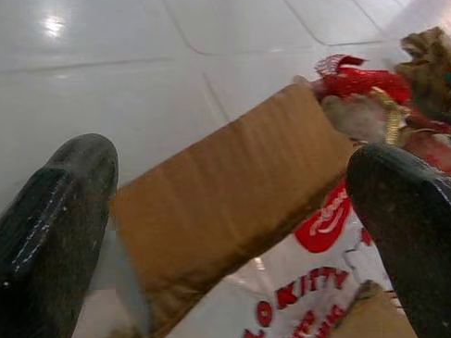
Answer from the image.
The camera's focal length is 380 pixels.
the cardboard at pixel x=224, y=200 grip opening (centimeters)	4
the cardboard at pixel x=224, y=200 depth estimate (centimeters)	11
